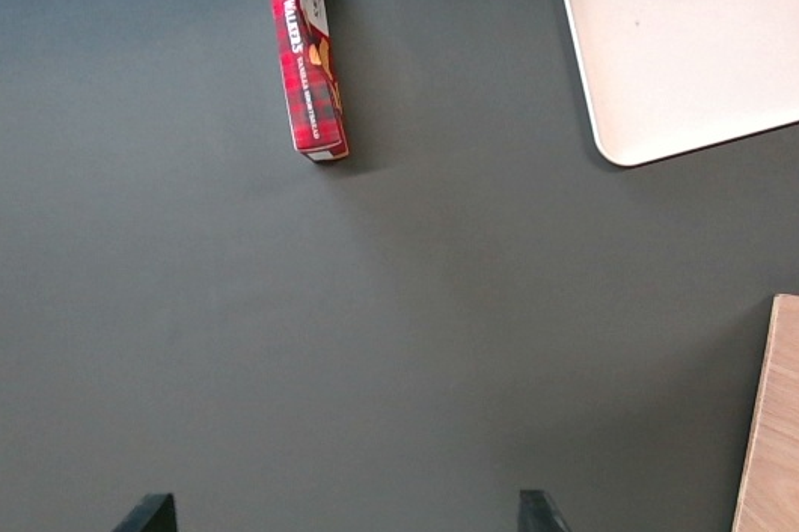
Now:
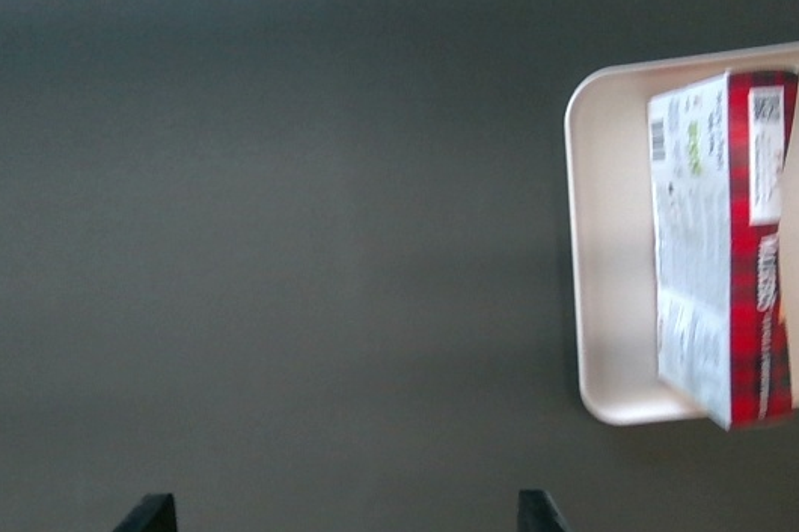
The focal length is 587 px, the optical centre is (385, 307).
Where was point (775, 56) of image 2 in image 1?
out of view
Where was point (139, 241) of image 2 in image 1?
[243, 79]
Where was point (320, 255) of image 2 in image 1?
[381, 69]
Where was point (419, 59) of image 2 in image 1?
out of view
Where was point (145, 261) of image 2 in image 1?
[249, 93]
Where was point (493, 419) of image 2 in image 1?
[531, 183]
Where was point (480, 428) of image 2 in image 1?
[521, 192]
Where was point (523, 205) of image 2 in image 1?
[529, 8]
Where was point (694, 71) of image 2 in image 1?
out of view
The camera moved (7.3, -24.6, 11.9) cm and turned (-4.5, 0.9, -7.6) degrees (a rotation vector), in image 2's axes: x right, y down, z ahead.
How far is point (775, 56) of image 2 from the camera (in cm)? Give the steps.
Match in image 1: out of view, so can't triangulate
Depth ≈ 41.5 cm
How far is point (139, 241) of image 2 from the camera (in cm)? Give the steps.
Match in image 1: (243, 79)
Lens distortion: small
With the camera's turn undone = (243, 79) rotated by (4.5, -0.9, 7.6) degrees = (264, 5)
Disparity in y = 5 - 241 = -236 px
Pixels from centre = 5 - 307 = -302 px
Depth = (focal length * move down - pixels from centre * move ahead) / disparity = (587 * (-24.6) - (-302) * 11.9) / (-236) = (-14440.2 - (-3593.8)) / (-236) = -10846.4 / (-236) = 46.0 cm
